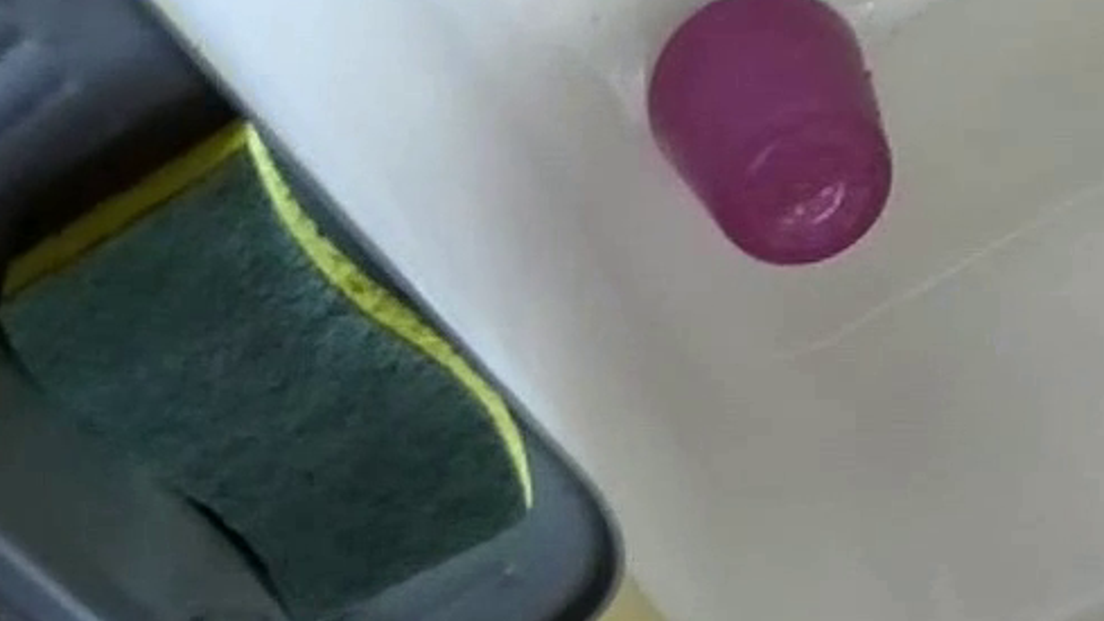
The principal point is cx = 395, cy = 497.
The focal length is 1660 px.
### With the camera at the origin and axes x right, y down, z forward, what are the coordinates of the purple cup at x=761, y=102 in cm?
[11.5, -12.6, 52.7]

